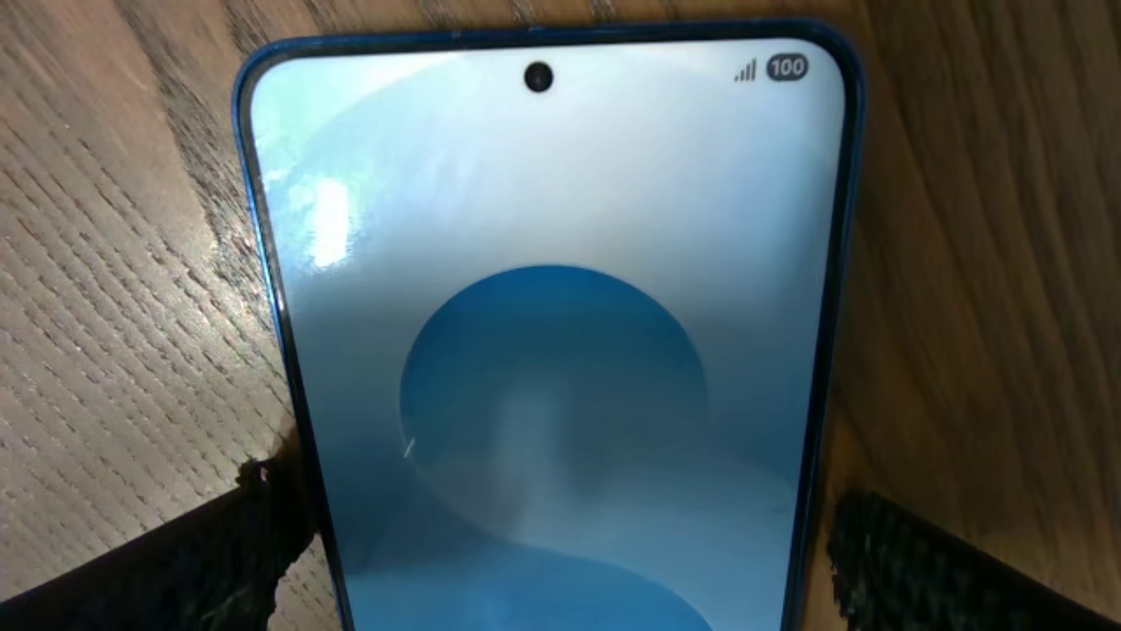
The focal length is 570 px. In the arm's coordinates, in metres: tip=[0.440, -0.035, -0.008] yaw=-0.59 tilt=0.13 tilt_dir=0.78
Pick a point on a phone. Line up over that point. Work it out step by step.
Phone: pixel (550, 198)
Going straight down, the gripper lands at: (558, 518)
Error right in the picture ≈ -0.001 m
Error up in the picture ≈ 0.054 m
Picture right, in the arm's axes = (cos(yaw), sin(yaw)) = (cos(-0.59), sin(-0.59)) = (0.831, -0.556)
Picture up, in the arm's axes = (-sin(yaw), cos(yaw)) = (0.556, 0.831)
Move = error right × picture right + error up × picture up = -0.001 × (0.831, -0.556) + 0.054 × (0.556, 0.831) = (0.029, 0.045) m
Goal = tip + move = (0.440, -0.035) + (0.029, 0.045) = (0.469, 0.010) m
Length of the move = √(0.029² + 0.045²) = 0.054 m
Lined up to begin with (within 0.02 m)? 0.054 ≥ 0.02, so no
